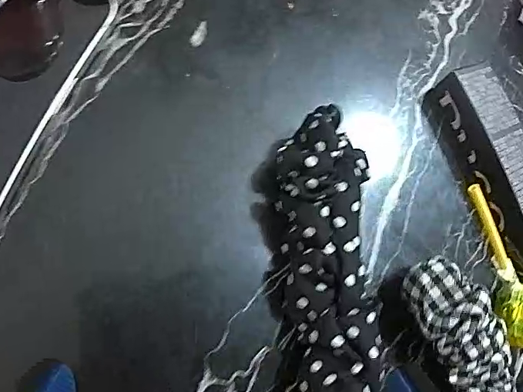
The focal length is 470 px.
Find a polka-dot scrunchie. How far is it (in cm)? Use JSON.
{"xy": [323, 173], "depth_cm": 14.3}
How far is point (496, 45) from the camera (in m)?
0.20
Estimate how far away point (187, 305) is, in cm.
15.3
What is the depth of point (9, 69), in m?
0.15
